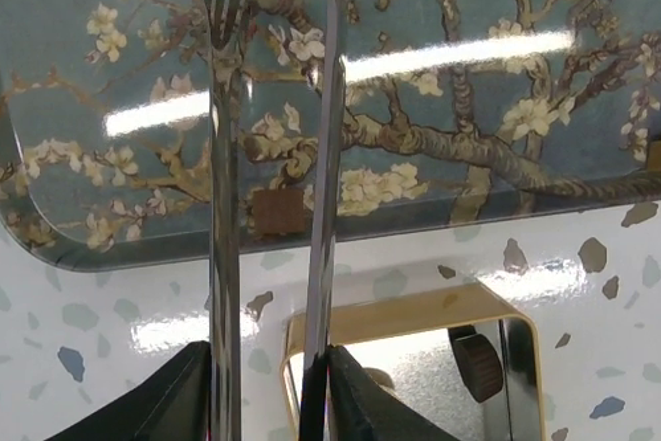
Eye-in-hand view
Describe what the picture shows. Two long metal utensils held by dark gripper fingers extend over a blossom-patterned tray and a gold-rimmed tin with brown pieces inside, all on a white speckled surface.
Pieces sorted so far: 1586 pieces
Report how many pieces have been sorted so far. 1586 pieces
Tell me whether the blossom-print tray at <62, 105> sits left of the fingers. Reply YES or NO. YES
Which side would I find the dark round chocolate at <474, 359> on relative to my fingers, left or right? Right
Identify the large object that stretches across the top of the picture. It is a blue-green tray printed with blossoming branches.
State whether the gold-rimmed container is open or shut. Open
